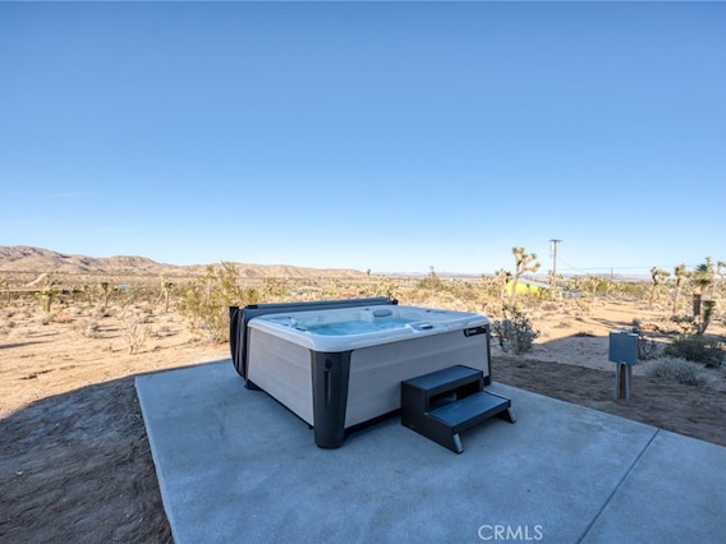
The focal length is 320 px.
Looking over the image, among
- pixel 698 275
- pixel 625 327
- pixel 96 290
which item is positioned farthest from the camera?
pixel 96 290

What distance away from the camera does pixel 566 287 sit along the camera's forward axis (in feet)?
111

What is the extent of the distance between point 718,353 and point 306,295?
1798 cm

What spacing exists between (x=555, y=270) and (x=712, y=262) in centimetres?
1046

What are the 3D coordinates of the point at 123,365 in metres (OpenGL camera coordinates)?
(-4.78, -1.88, -6.66)

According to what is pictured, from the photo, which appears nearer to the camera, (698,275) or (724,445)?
(724,445)

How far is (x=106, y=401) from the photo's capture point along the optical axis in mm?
4644

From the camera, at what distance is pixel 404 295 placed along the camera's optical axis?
72.9 ft

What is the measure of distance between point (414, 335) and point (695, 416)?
11.4ft

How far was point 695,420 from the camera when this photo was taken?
338 centimetres

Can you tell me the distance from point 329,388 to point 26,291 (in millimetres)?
25681

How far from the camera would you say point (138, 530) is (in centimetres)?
214

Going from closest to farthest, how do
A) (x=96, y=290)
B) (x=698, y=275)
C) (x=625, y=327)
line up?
1. (x=625, y=327)
2. (x=698, y=275)
3. (x=96, y=290)

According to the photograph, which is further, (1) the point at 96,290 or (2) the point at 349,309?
(1) the point at 96,290

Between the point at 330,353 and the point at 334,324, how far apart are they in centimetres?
291

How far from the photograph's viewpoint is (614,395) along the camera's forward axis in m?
4.18

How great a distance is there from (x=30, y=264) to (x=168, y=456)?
280ft

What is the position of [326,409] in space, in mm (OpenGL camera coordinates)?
(-313, -1237, -2886)

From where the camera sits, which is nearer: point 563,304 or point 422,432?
point 422,432

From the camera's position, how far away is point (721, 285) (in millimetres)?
28691

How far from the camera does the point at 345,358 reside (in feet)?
9.51

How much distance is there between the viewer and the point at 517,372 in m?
5.54

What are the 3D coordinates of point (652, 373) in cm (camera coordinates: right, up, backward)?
(508, -177, -527)
